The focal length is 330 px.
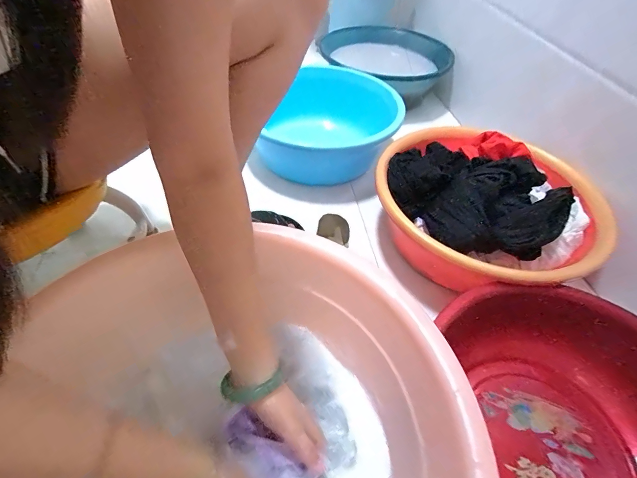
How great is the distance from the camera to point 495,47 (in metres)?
0.91

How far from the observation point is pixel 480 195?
1.692 ft

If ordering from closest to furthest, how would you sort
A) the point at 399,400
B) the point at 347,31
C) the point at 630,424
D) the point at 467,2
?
the point at 399,400 → the point at 630,424 → the point at 467,2 → the point at 347,31

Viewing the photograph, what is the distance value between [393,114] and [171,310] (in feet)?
2.03

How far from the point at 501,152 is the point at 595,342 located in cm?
33.2

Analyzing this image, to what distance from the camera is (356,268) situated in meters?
0.38

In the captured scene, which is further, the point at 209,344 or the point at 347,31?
the point at 347,31

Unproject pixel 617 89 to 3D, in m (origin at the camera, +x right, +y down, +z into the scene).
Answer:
(0.487, -0.244, 0.561)

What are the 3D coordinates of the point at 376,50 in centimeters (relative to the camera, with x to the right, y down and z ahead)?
(18.9, -62.5, 112.4)

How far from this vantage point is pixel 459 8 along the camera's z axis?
1043 mm

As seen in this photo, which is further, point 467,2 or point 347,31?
point 347,31

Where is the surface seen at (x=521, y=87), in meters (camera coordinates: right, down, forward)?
(0.489, -0.366, 0.826)

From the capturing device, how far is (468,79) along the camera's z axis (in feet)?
3.28

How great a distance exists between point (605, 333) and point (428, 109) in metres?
0.80

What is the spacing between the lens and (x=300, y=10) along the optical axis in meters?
0.33

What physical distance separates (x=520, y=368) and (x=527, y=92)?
653mm

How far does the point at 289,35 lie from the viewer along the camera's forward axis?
0.34 meters

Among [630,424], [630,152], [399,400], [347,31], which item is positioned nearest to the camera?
[399,400]

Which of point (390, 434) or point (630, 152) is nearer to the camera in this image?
point (390, 434)

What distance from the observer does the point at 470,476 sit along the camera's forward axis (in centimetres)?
25.8

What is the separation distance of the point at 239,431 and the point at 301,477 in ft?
0.27

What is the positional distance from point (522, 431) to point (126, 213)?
66.7 cm

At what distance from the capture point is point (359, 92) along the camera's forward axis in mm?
859
